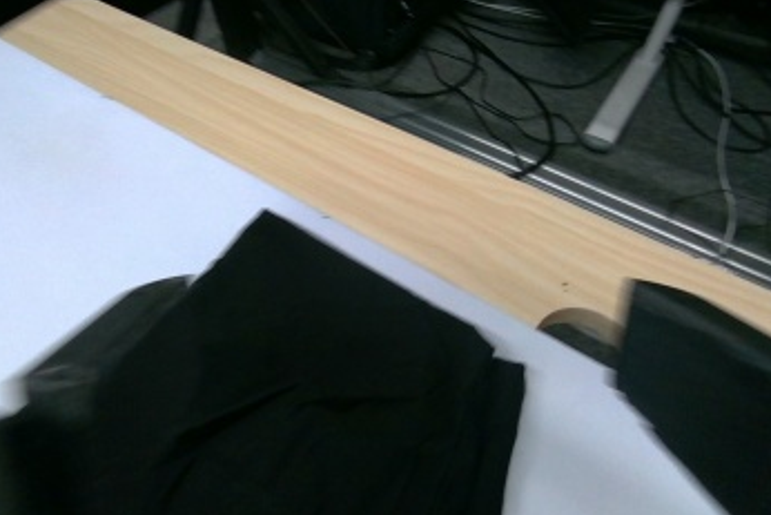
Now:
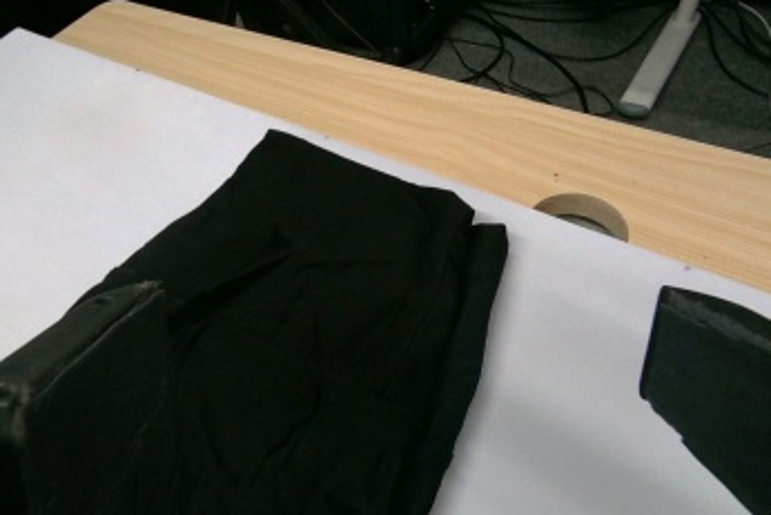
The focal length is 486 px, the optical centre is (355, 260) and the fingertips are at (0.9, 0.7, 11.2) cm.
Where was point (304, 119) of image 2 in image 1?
[295, 179]
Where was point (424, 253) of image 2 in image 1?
[440, 393]
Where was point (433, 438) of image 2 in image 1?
out of view
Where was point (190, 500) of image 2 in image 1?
out of view
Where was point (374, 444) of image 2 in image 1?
out of view
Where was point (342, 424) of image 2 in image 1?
out of view
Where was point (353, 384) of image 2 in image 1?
out of view
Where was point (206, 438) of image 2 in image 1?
out of view
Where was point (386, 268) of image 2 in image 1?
[399, 409]
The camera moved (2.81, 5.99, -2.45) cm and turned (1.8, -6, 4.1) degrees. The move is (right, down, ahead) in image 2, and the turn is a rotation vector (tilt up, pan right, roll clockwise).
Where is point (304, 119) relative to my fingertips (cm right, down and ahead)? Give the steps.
In image 1: (295, 179)
Lens distortion: small
Without the rotation = (295, 179) rotated by (-1.8, 6, -4.1) degrees = (341, 198)
Disparity in y = 198 - 119 = 79 px
Pixels from centre = 198 - 260 = -62 px
Depth = (focal length · move down - pixels from centre · move ahead) / disparity = (486 · 5.99 - (-62) · (-2.45)) / 79 = (2911.14 - 151.9) / 79 = 2759.24 / 79 = 34.9 cm
Right of the camera = (x - centre x) · depth / focal length = (304 - 355) · 34.9 / 486 = -3.7 cm
Down from the camera = (y - centre y) · depth / focal length = (119 - 260) · 34.9 / 486 = -10.1 cm
From the fingertips = (right, down, depth) - fingertips = (-3.7, -10.1, 34.9) - (0.9, 0.7, 11.2) = (-4.6, -10.8, 23.7) cm
Between the fingers? no
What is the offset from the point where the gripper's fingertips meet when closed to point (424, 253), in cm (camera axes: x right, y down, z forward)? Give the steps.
In image 1: (440, 393)
Lens distortion: small
Without the rotation = (440, 393) rotated by (-1.8, 6, -4.1) degrees = (505, 405)
Disparity in y = 405 - 253 = 152 px
Pixels from centre = 405 - 260 = 145 px
Depth = (focal length · move down - pixels from centre · move ahead) / disparity = (486 · 5.99 - 145 · (-2.45)) / 152 = (2911.14 - (-355.25)) / 152 = 3266.39 / 152 = 21.5 cm
Right of the camera = (x - centre x) · depth / focal length = (424 - 355) · 21.5 / 486 = 3.1 cm
Down from the camera = (y - centre y) · depth / focal length = (253 - 260) · 21.5 / 486 = -0.3 cm
From the fingertips = (right, down, depth) - fingertips = (3.1, -0.3, 21.5) - (0.9, 0.7, 11.2) = (2.2, -1.0, 10.3) cm
Between the fingers? no
